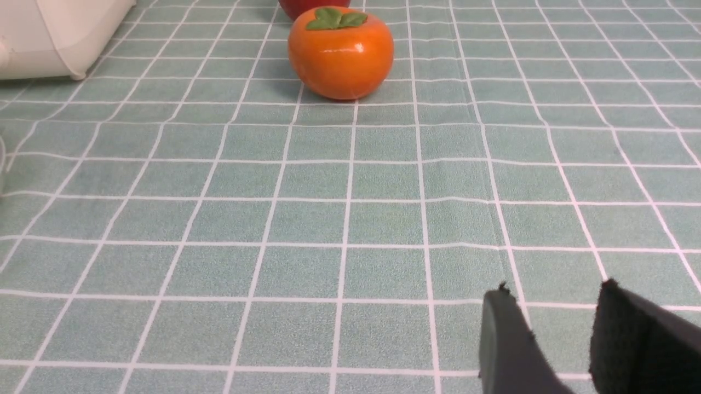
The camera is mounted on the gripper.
**Where along the depth axis is the spot at pixel (665, 268), counting from the camera?
(1) 277 millimetres (2) 565 millimetres (3) 1151 millimetres (4) 2348 millimetres**
1

**Which is nearer to us in this shot, the spot at pixel (342, 94) or the spot at pixel (463, 173)?
(1) the spot at pixel (463, 173) (2) the spot at pixel (342, 94)**
1

**The spot at pixel (166, 303) is how far from the camera?
(1) 173 millimetres (2) 113 millimetres (3) 266 millimetres**
3

**Tell me the distance from the viewpoint to the spot at pixel (243, 287).
(1) 48 millimetres (2) 153 millimetres (3) 274 millimetres (4) 85 millimetres**
3

**In three-dimensional space, how far apart are the spot at pixel (243, 287) and the spot at pixel (538, 128)?
(1) 119 millimetres (2) 247 millimetres (3) 57 millimetres**
2

**Where along the depth axis is the spot at pixel (538, 128), counting from the camera?
(1) 377 millimetres (2) 675 millimetres (3) 2160 millimetres (4) 1208 millimetres**
1

**What's the distance from my viewpoint to the spot at pixel (114, 178)?
(1) 669 millimetres (2) 1298 millimetres (3) 345 millimetres (4) 2518 millimetres**
3

